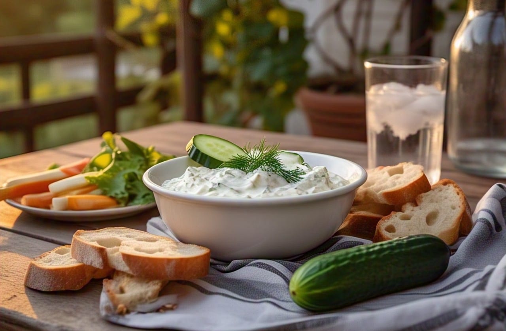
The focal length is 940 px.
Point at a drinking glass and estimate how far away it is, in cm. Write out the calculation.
Position in the image: (406, 111)
Edges: (403, 56), (431, 183)
Size in pixels = √((431 − 403)² + (183 − 56)²) = 130 px
Real size ≈ 13.1 cm
Depth = focal length × real size / size in pixels = 940 × 13.1 / 130 = 94.7 cm
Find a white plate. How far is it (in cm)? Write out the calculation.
Position in the image: (83, 213)
Edges: (5, 201), (153, 206)
Size in pixels = √((153 − 5)² + (206 − 201)²) = 148 px
Real size ≈ 13.2 cm
Depth = focal length × real size / size in pixels = 940 × 13.2 / 148 = 83.8 cm
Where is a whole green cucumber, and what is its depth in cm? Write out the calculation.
Position in the image: (368, 272)
Edges: (291, 292), (449, 251)
Size in pixels = √((449 − 291)² + (292 − 251)²) = 163 px
Real size ≈ 11.4 cm
Depth = focal length × real size / size in pixels = 940 × 11.4 / 163 = 65.7 cm
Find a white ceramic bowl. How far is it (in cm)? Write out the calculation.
Position in the image: (255, 215)
Edges: (161, 215), (349, 210)
Size in pixels = √((349 − 161)² + (215 − 210)²) = 188 px
Real size ≈ 14.3 cm
Depth = focal length × real size / size in pixels = 940 × 14.3 / 188 = 71.5 cm
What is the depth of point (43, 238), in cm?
80.4
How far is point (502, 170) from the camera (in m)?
0.993
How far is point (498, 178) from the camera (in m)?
0.992
